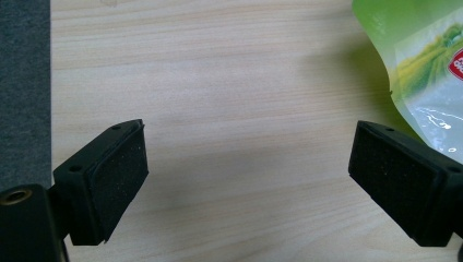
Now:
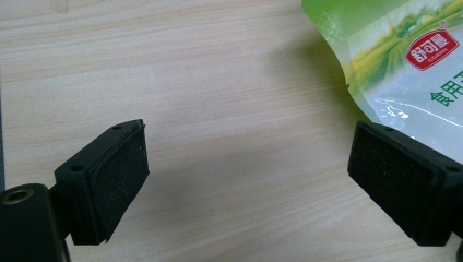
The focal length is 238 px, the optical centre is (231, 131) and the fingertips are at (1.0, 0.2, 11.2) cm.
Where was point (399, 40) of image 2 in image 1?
[444, 50]
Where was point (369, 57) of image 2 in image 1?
[414, 65]
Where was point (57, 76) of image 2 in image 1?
[103, 67]
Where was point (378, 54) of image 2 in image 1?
[422, 62]
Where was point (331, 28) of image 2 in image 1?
[380, 34]
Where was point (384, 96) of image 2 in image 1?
[426, 105]
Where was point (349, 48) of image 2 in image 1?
[396, 54]
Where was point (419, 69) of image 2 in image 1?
[462, 80]
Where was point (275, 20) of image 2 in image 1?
[315, 23]
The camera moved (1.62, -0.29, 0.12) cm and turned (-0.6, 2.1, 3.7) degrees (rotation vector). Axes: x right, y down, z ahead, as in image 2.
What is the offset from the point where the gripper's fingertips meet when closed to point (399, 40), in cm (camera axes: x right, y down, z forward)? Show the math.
Match in image 1: (444, 50)
Lens distortion: small
Without the rotation = (444, 50) rotated by (0.6, -2.1, -3.7) degrees = (424, 37)
Disparity in x = 424 - 399 = 25 px
Pixels from centre = 424 - 231 = 193 px
Depth = (focal length * move right - pixels from centre * move ahead) / disparity = (238 * 1.62 - 193 * 0.12) / 25 = (385.56 - 23.16) / 25 = 362.4 / 25 = 14.5 cm
Right of the camera ≈ 10.4 cm
Down from the camera ≈ -5.6 cm
Offset = (right, down, depth) - fingertips = (10.4, -5.6, 14.5) - (1.0, 0.2, 11.2) = (9.4, -5.8, 3.3) cm
Is that point where the fingertips would close? no
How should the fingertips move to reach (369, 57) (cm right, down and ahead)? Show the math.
Match in image 1: (414, 65)
Lens distortion: small
Without the rotation = (414, 65) rotated by (0.6, -2.1, -3.7) degrees = (396, 53)
Disparity in x = 396 - 369 = 27 px
Pixels from centre = 396 - 231 = 165 px
Depth = (focal length * move right - pixels from centre * move ahead) / disparity = (238 * 1.62 - 165 * 0.12) / 27 = (385.56 - 19.8) / 27 = 365.76 / 27 = 13.5 cm
Right of the camera = (x - centre x) * depth / focal length = (369 - 231) * 13.5 / 238 = 7.8 cm
Down from the camera = (y - centre y) * depth / focal length = (57 - 131) * 13.5 / 238 = -4.2 cm
Offset = (right, down, depth) - fingertips = (7.8, -4.2, 13.5) - (1.0, 0.2, 11.2) = (6.8, -4.4, 2.3) cm
Is that point where the fingertips would close? no
